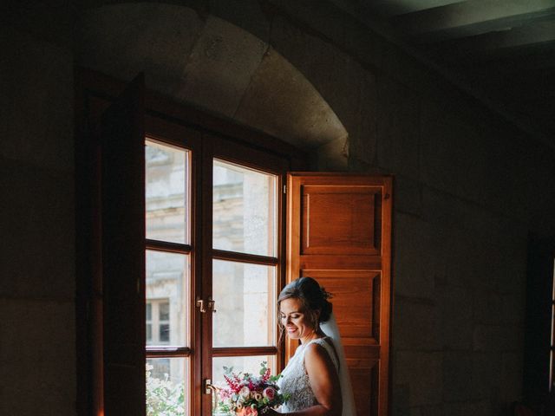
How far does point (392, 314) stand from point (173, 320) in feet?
30.0

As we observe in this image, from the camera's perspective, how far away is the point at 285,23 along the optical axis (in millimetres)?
3223

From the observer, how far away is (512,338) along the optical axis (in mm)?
5723

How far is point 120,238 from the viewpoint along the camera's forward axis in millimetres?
2197

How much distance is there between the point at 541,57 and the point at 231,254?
2657mm

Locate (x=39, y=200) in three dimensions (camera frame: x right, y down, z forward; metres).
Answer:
(-0.82, -0.03, 2.15)

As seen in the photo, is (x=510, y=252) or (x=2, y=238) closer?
(x=2, y=238)

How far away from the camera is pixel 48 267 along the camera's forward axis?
7.09ft

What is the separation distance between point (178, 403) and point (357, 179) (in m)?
1.55

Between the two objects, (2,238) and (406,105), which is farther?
(406,105)

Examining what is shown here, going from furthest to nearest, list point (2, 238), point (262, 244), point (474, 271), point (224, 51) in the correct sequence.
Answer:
point (474, 271), point (262, 244), point (224, 51), point (2, 238)

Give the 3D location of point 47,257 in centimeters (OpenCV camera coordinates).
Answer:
(-80, 17, 216)

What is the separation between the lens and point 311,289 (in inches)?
112

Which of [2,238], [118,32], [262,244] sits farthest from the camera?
[262,244]

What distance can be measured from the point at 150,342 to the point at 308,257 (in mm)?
9592

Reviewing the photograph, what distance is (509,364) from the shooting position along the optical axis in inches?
222

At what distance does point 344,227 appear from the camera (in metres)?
3.44

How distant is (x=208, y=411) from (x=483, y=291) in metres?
3.04

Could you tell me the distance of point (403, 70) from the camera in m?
4.24

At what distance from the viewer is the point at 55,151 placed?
220 centimetres

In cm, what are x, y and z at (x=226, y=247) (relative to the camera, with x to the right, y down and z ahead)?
(-92, 72, 1130)

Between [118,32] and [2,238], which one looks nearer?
[2,238]

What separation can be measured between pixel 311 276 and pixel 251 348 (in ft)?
1.68
